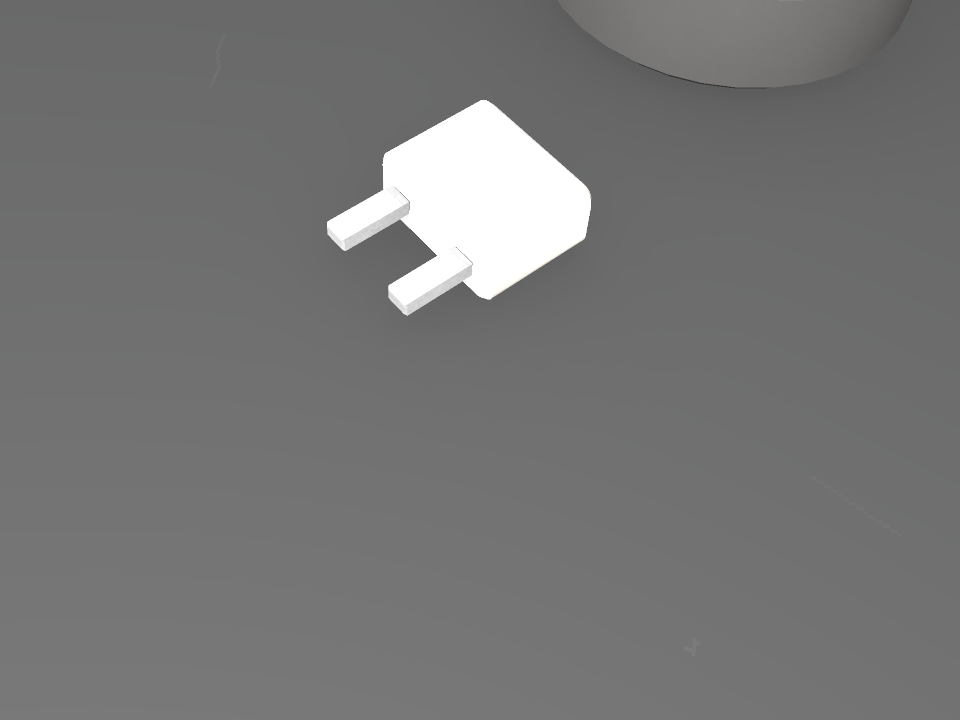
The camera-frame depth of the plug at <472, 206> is 25.8 centimeters.
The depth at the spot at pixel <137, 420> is 24.6 centimeters.
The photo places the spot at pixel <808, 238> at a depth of 28.1 centimeters.
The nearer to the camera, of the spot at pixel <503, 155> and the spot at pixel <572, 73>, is the spot at pixel <503, 155>.
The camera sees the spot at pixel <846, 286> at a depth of 27.4 centimeters.
